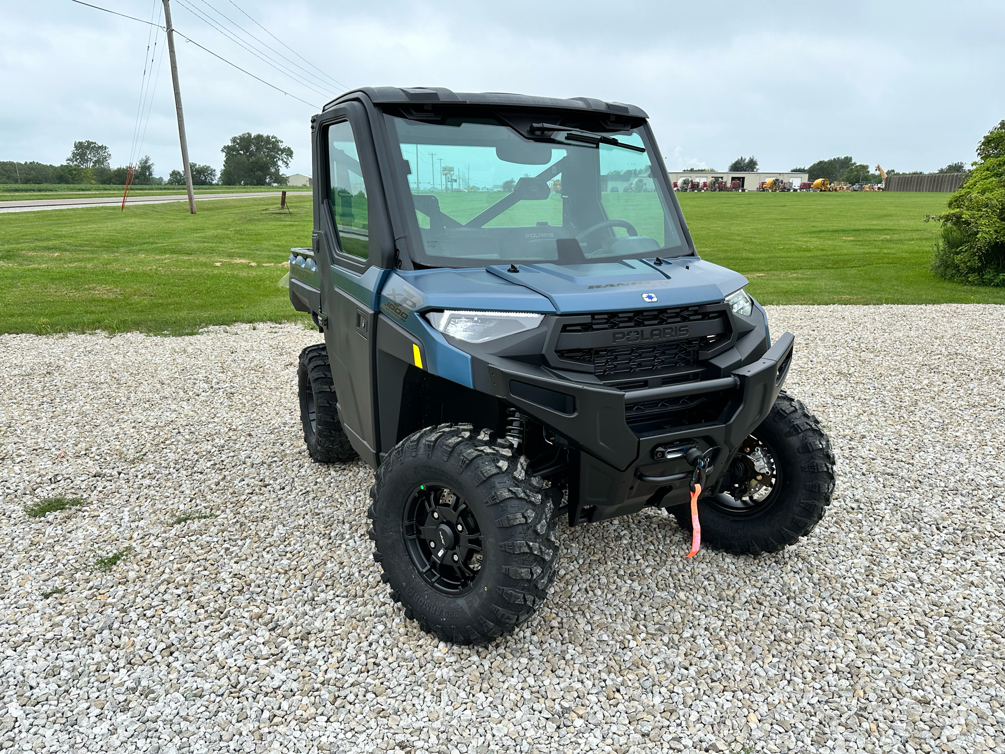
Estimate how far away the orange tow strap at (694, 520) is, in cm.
304.3
